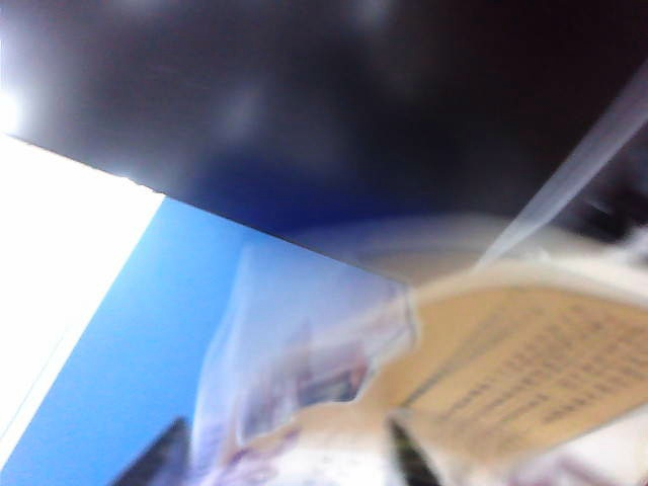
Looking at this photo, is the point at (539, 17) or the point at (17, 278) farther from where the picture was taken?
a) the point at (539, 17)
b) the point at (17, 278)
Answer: b
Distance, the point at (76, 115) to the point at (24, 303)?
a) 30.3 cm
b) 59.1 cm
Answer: a
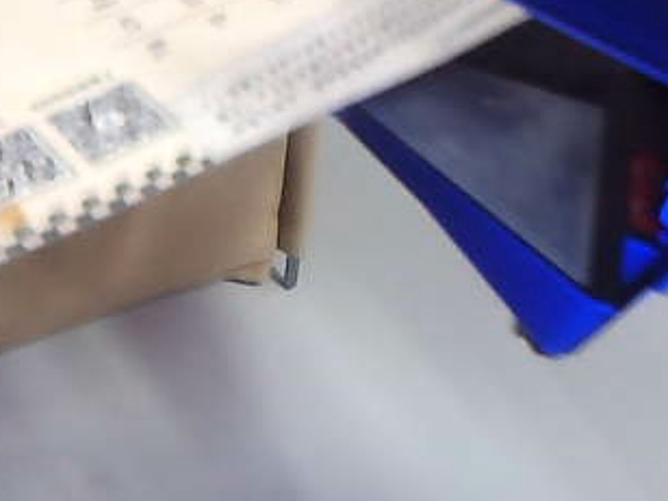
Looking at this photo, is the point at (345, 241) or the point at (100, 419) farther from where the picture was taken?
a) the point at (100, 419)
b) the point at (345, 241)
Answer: b
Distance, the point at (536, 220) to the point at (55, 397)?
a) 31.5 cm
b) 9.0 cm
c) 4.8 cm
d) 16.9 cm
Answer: d
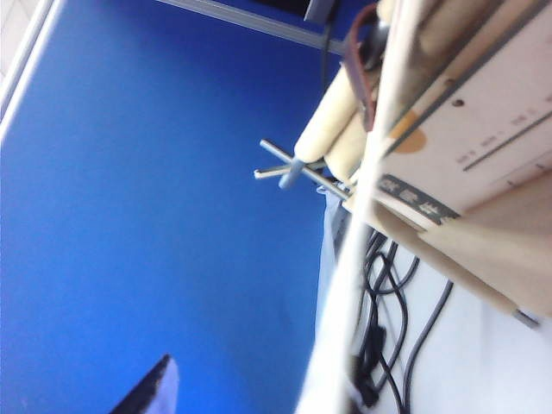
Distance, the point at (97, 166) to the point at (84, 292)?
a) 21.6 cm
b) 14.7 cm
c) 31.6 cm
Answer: b
